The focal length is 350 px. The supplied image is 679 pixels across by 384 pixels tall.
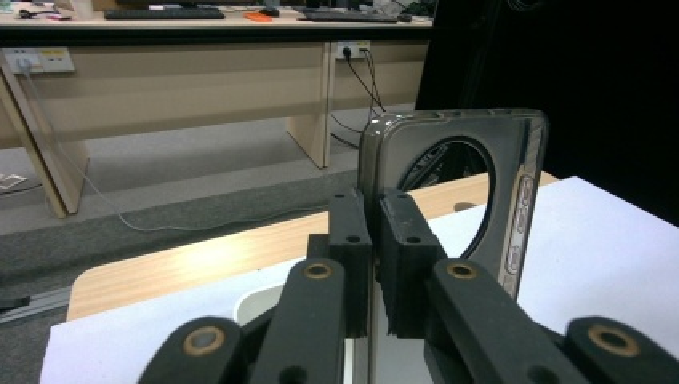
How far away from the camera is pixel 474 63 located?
4.499 ft

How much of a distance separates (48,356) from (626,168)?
4.327ft

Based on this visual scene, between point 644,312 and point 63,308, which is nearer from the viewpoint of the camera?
point 644,312

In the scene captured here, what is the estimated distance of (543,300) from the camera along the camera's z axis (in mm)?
394

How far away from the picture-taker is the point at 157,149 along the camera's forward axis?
207.3 cm

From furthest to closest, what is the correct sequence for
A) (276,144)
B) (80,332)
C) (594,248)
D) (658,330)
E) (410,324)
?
(276,144) → (594,248) → (658,330) → (80,332) → (410,324)

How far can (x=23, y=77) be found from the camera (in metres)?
1.202

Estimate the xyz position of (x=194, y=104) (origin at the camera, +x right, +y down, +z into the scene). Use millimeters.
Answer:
(-635, -386, 1523)

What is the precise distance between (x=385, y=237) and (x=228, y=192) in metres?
1.735

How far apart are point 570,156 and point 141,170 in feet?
6.480

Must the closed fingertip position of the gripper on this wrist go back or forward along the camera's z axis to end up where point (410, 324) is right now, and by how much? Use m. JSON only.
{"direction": "back", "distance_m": 0.033}

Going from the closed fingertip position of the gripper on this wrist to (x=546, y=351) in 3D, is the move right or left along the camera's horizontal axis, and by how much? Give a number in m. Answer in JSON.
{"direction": "right", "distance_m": 0.021}

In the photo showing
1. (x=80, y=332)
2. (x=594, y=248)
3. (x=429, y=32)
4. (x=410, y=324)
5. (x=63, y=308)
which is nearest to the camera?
(x=410, y=324)

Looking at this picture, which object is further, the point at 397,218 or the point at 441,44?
the point at 441,44

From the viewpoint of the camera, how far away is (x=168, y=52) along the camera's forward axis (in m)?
1.354

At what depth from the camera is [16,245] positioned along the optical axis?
1.331 meters

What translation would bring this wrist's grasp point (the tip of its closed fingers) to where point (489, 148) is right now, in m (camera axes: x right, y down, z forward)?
(0.047, -0.024, 0.018)

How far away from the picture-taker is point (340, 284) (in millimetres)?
67

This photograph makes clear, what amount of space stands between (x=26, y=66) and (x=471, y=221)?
149.1cm

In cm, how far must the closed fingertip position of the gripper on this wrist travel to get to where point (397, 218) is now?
2.4

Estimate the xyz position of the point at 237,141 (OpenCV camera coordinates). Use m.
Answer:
(-0.647, -0.326, 2.222)

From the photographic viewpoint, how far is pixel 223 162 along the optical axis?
1.993 metres

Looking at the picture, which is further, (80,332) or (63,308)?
(63,308)

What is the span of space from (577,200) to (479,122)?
568 mm

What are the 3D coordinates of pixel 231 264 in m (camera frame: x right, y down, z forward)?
(-0.136, 0.091, 0.439)

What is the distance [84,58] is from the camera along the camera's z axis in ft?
4.102

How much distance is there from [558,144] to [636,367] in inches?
53.32
